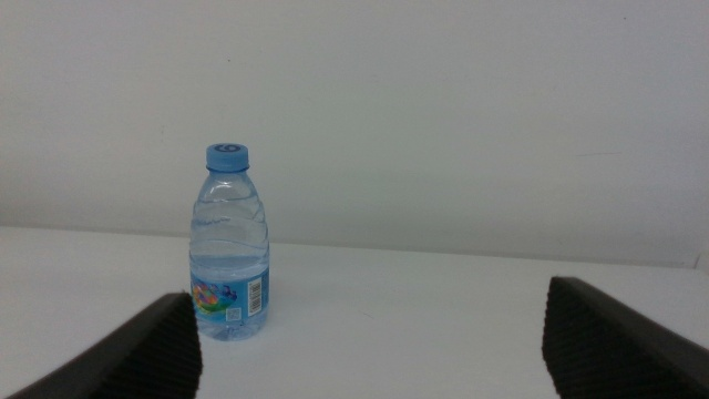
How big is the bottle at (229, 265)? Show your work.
Actual size ~ 16.7 cm
Opposite edges: (229, 143), (229, 339)
Size in the image = 339 - 143 = 196 px
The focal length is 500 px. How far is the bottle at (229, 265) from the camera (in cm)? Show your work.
Depth = focal length * actual size / size in the image = 500 * 16.7 / 196 = 42.6 cm
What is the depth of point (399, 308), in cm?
50.9
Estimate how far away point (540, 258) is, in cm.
69.9
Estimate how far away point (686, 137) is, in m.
0.63
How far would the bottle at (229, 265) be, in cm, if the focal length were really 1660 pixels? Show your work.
Depth = focal length * actual size / size in the image = 1660 * 16.7 / 196 = 141.4 cm
